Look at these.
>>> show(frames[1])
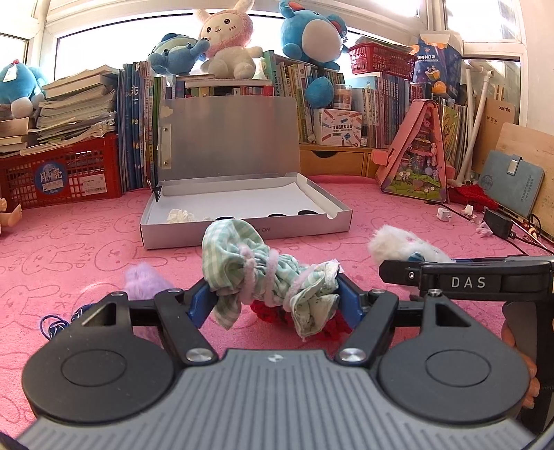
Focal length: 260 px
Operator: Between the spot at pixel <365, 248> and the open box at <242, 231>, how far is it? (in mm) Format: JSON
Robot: {"answer_mm": 238}
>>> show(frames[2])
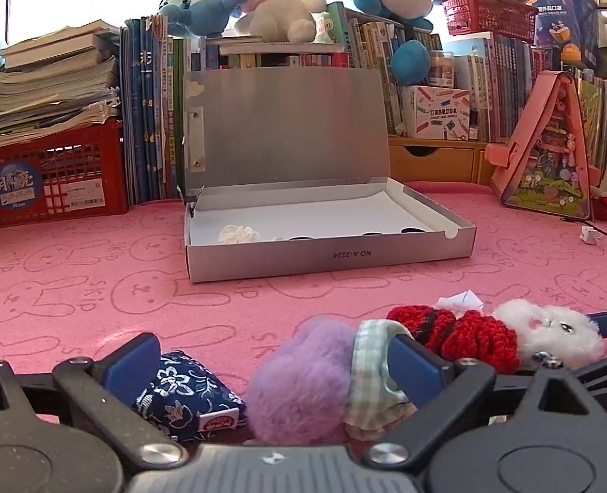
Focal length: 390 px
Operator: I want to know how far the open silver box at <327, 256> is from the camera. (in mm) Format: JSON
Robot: {"answer_mm": 347}
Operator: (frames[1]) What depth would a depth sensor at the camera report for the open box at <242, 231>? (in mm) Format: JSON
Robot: {"answer_mm": 147}
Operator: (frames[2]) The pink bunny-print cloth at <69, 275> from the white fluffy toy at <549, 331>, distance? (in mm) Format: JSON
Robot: {"answer_mm": 409}
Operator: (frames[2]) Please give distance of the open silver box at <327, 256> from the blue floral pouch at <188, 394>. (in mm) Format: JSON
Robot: {"answer_mm": 204}
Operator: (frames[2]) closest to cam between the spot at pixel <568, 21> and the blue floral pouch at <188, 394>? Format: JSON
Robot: {"answer": "blue floral pouch at <188, 394>"}
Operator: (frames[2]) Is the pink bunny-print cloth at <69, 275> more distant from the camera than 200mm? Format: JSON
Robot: {"answer": true}
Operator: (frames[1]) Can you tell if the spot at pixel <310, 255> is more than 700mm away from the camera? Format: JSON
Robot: {"answer": false}
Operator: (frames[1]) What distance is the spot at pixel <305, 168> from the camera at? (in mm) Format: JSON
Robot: {"answer_mm": 624}
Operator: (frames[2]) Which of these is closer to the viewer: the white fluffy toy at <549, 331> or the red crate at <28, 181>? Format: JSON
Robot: {"answer": "white fluffy toy"}
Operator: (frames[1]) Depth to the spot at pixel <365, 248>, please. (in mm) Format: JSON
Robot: {"answer_mm": 336}
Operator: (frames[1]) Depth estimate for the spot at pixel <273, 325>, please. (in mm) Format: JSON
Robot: {"answer_mm": 206}
